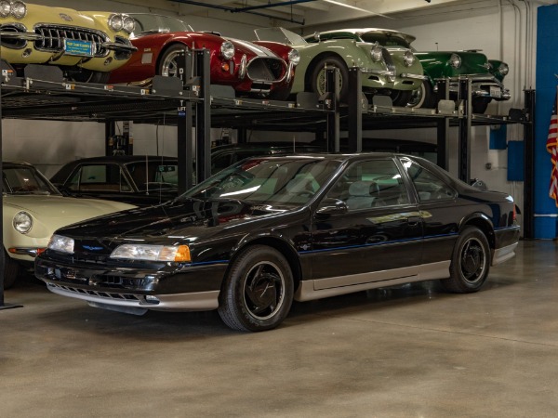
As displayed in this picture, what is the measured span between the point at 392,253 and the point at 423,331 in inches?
35.5

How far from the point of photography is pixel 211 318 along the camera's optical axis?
6.55 m

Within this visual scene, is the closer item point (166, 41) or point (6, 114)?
point (166, 41)

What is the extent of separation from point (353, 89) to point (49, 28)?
4.10 metres

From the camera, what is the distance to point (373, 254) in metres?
6.62

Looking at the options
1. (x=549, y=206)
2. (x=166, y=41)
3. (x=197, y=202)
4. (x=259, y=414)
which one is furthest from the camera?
(x=549, y=206)

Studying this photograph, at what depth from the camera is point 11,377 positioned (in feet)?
15.6

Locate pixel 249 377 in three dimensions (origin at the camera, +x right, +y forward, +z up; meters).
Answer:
(-0.17, 4.74, -0.96)

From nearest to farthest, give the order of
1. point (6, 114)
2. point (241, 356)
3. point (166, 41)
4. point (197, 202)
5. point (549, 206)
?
1. point (241, 356)
2. point (197, 202)
3. point (166, 41)
4. point (6, 114)
5. point (549, 206)

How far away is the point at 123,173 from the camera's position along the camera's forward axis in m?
10.7

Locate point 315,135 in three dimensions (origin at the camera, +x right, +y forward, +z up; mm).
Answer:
(816, 18516, 1642)

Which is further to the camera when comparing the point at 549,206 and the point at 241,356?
the point at 549,206

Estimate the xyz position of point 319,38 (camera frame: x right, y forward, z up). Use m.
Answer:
(0.59, 12.17, 2.49)

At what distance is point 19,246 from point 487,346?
434 cm

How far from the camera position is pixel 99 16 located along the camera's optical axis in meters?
8.38

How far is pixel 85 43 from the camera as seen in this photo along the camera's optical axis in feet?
26.3

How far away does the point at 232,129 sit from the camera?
1650 centimetres

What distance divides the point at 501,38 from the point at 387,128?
2.69 meters

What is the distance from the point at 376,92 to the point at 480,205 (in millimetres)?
4160

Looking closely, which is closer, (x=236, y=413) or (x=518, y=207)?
(x=236, y=413)

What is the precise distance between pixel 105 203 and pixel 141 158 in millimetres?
2491

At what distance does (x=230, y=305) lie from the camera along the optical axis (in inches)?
227

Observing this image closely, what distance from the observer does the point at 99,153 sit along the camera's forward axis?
15492 mm
